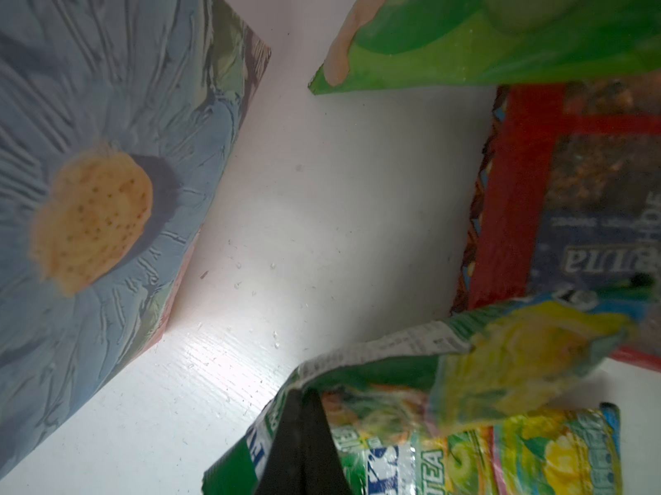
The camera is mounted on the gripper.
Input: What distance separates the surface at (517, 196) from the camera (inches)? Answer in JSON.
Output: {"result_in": 5.8}
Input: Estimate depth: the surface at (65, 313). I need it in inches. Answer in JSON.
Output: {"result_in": 3.1}
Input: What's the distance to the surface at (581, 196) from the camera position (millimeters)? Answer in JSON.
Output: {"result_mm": 136}
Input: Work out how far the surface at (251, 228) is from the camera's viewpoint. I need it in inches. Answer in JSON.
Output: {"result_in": 7.8}
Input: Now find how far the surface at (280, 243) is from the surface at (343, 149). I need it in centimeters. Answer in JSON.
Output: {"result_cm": 7.6}
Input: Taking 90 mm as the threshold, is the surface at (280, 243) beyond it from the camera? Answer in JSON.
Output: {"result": true}
